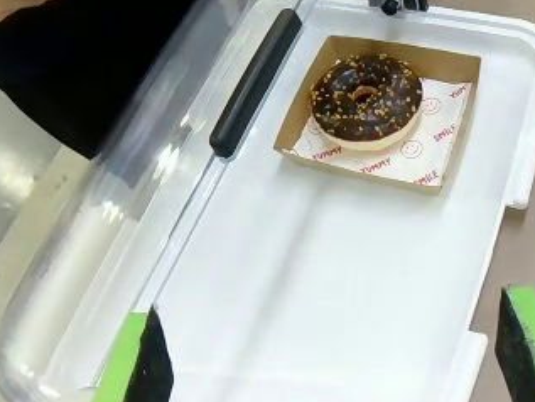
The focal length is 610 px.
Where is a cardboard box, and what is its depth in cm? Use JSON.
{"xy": [443, 66], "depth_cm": 51.4}
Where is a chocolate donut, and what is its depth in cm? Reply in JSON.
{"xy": [363, 102], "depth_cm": 49.4}
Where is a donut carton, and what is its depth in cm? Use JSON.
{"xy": [421, 161], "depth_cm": 48.0}
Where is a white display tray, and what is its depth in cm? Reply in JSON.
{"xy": [314, 291], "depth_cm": 44.1}
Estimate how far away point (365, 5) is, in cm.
57.5
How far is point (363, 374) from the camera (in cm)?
39.7
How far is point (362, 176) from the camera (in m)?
0.473
